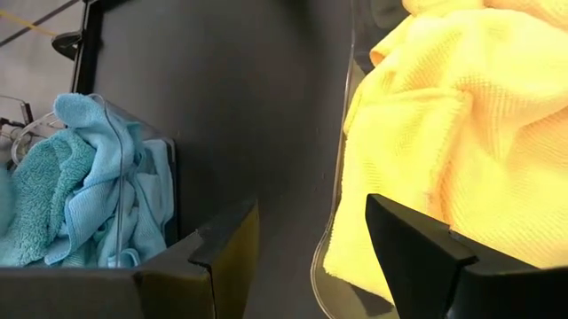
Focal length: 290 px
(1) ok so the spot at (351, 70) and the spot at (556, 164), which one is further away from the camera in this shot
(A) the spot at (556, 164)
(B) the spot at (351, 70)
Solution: B
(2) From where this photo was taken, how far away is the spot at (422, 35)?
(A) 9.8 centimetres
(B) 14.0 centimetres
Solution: B
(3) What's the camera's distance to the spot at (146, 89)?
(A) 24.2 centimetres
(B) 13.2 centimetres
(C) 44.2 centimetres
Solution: C
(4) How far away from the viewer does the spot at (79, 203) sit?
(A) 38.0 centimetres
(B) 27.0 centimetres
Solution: B
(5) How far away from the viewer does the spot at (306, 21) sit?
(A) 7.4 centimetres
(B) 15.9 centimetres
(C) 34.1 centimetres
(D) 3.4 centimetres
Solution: C
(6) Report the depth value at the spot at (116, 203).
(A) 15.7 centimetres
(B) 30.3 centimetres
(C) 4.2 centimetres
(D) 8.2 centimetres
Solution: B
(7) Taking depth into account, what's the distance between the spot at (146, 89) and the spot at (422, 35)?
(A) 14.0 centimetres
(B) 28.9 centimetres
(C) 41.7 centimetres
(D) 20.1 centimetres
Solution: C
